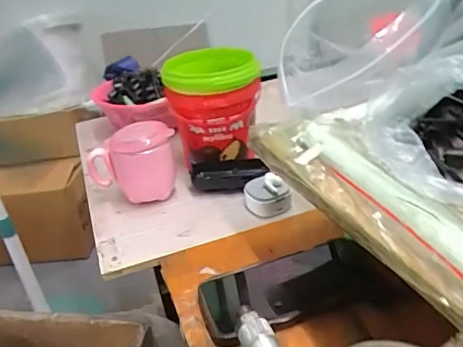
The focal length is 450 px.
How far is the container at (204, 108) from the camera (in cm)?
65.7
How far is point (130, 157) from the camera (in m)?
0.57
